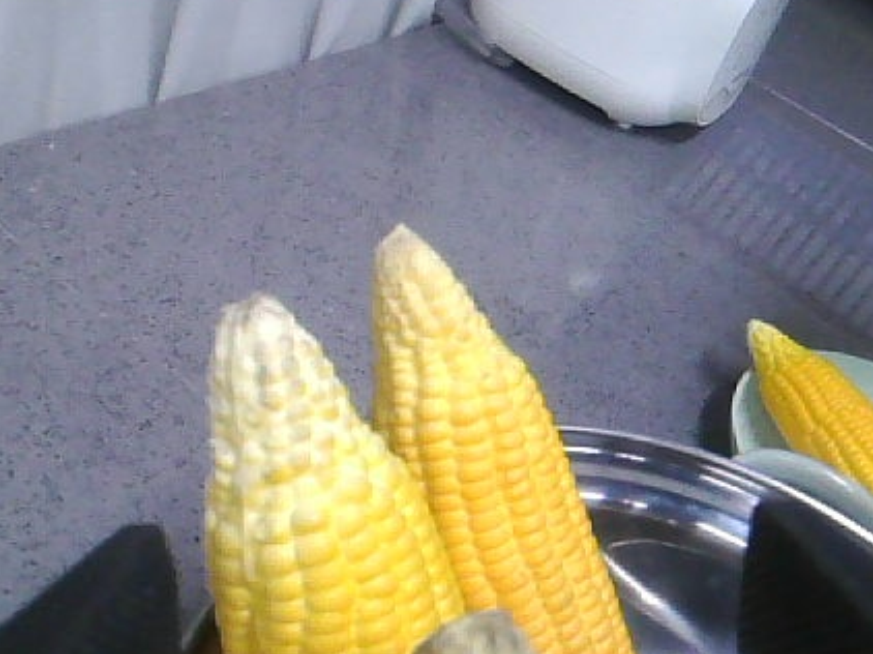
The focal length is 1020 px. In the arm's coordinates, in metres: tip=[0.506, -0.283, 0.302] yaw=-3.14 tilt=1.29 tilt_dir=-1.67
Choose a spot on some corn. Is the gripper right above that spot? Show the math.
Corn: pixel (329, 574)
Going straight down, the gripper lands at: (455, 584)
Error right in the picture ≈ -0.006 m
Error up in the picture ≈ 0.030 m
Picture right, in the arm's axes = (cos(yaw), sin(yaw)) = (cos(-3.14), sin(-3.14)) = (-1.000, -0.002)
Picture up, in the arm's axes = (-sin(yaw), cos(yaw)) = (0.002, -1.000)
Move = error right × picture right + error up × picture up = -0.006 × (-1.000, -0.002) + 0.030 × (0.002, -1.000) = (0.006, -0.030) m
New position = tip + move = (0.506, -0.283) + (0.006, -0.030) = (0.512, -0.313) m
Distance to move = √(0.006² + (-0.030)²) = 0.031 m
Lined up (within 0.02 m)? 0.031 ≥ 0.02, so no
